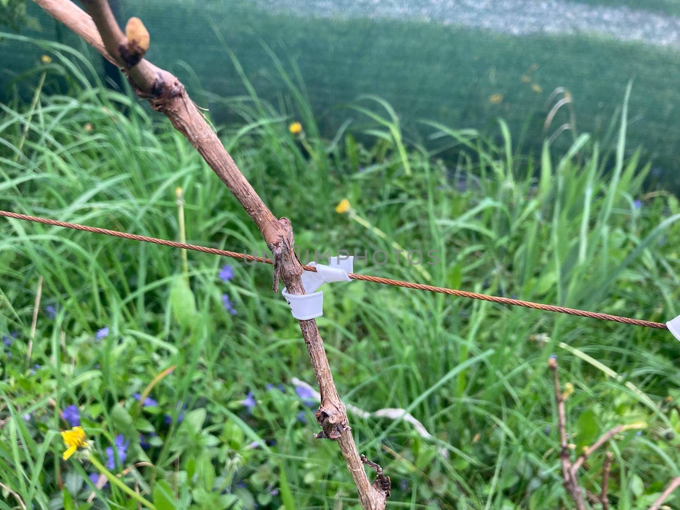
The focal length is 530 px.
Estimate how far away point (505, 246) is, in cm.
50.8
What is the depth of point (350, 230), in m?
0.531
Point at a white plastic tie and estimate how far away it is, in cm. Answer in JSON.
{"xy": [315, 281], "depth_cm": 20.7}
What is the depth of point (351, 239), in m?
0.526
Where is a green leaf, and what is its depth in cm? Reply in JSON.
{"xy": [183, 301], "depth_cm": 39.8}
